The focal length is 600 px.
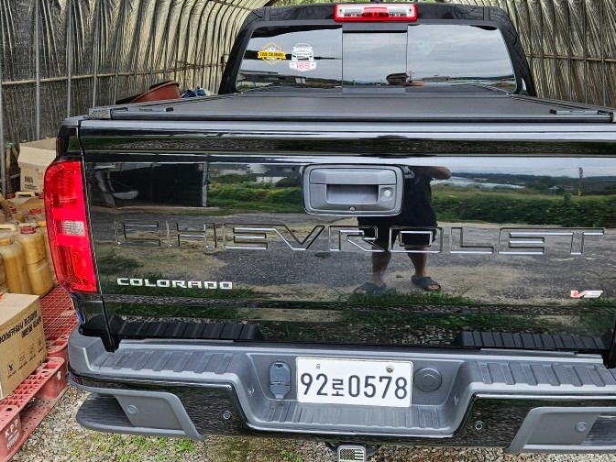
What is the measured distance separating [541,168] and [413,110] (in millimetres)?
674

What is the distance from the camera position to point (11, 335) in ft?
11.3

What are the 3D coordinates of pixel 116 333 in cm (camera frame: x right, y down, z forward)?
(-69, 37, 223)

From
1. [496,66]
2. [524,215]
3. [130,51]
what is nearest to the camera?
[524,215]

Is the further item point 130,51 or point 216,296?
point 130,51

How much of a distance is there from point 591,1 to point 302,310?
8885mm

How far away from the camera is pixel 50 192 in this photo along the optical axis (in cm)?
212

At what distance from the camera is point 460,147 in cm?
189

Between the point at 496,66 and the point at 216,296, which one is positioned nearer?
the point at 216,296

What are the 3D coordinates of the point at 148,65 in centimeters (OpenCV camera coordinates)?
(-311, -325, 1238)

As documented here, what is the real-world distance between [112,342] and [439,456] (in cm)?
178

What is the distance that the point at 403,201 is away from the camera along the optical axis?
1.92 m

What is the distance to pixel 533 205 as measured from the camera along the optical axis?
1.87 metres

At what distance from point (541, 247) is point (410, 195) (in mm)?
452

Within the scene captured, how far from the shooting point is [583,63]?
9.46 metres

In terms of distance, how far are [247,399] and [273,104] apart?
161 cm

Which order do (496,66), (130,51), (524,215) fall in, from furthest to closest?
1. (130,51)
2. (496,66)
3. (524,215)

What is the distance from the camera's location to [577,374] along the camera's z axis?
1943 millimetres

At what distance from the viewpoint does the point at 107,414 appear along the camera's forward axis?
228 centimetres

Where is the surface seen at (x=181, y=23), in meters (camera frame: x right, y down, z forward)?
(-2.83, -4.69, 14.18)

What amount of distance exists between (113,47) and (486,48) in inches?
321

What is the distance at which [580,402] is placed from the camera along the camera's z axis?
191cm

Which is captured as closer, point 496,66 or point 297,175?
point 297,175
